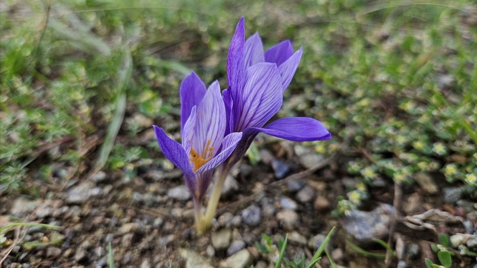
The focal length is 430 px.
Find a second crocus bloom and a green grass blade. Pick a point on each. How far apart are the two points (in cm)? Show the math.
Second crocus bloom: at (199, 135), depth ≈ 16.5 cm
Green grass blade: at (117, 110), depth ≈ 24.2 cm
Gap across the image ≈ 5.5 cm
Depth gap = 24.2 - 16.5 = 7.7 cm
Total distance = sqrt(gap across the image^2 + depth gap^2) = sqrt(5.5^2 + 7.7^2) = 9.5 cm
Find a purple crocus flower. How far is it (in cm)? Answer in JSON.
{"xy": [262, 92], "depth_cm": 14.8}
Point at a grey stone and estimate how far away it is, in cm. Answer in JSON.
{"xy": [368, 223], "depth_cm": 19.8}
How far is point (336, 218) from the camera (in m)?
0.206
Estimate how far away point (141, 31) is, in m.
0.320
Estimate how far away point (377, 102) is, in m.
0.260
